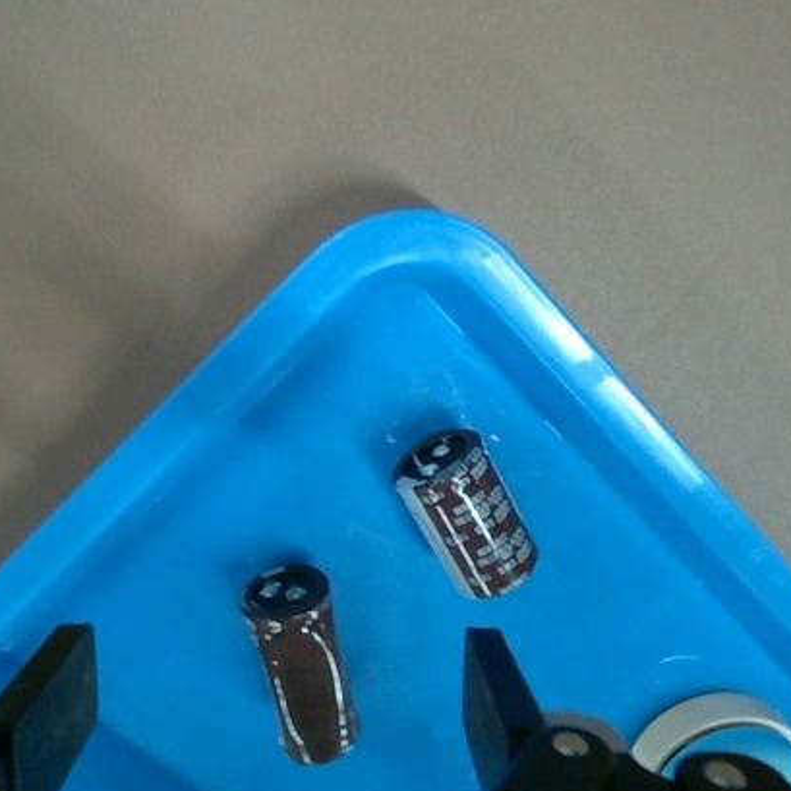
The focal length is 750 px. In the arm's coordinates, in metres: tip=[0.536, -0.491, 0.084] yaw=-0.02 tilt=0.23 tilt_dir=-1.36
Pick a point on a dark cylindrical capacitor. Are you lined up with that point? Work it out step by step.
Dark cylindrical capacitor: at (287, 604)
Spot straight below the gripper: (279, 501)
Gap right in the picture ≈ 0.002 m
Gap up in the picture ≈ -0.028 m
Picture right, in the arm's axes = (cos(yaw), sin(yaw)) = (cos(-0.02), sin(-0.02)) = (1.000, -0.020)
Picture up, in the arm's axes = (-sin(yaw), cos(yaw)) = (0.020, 1.000)
Move = gap right * picture right + gap up * picture up = 0.002 * (1.000, -0.020) + (-0.028) * (0.020, 1.000) = (0.001, -0.028) m
New position = tip + move = (0.536, -0.491) + (0.001, -0.028) = (0.537, -0.519) m
Distance to move = sqrt(0.001^2 + (-0.028)^2) = 0.028 m
Lined up (within 0.02 m)? 0.028 >= 0.02, so no
